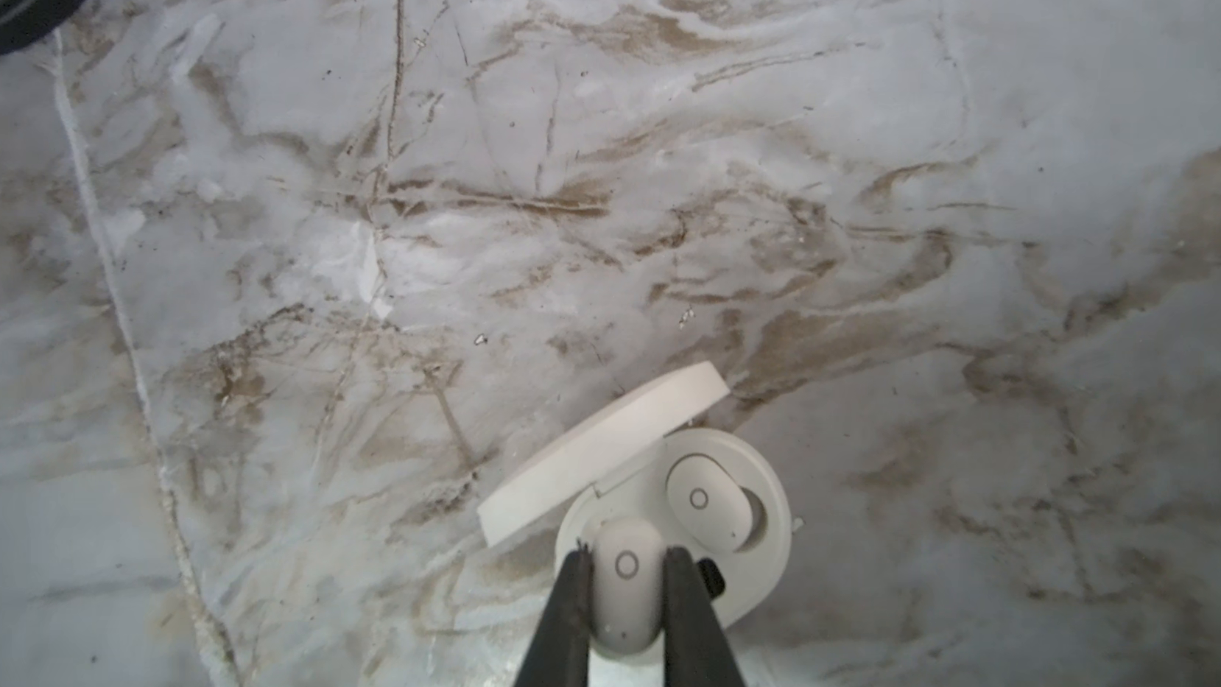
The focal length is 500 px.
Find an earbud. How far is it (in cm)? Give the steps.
Pixel: (709, 502)
Edges: (684, 527), (733, 481)
Apparent size = sqrt((733 - 684)^2 + (527 - 481)^2) = 67 px
Real size: about 1.5 cm
Depth = focal length * real size / apparent size = 500 * 1.5 / 67 = 11.2 cm
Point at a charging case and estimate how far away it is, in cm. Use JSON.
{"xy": [611, 462], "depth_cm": 9.0}
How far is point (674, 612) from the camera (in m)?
0.076
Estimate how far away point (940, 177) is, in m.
0.142
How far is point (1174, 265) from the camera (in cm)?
12.8
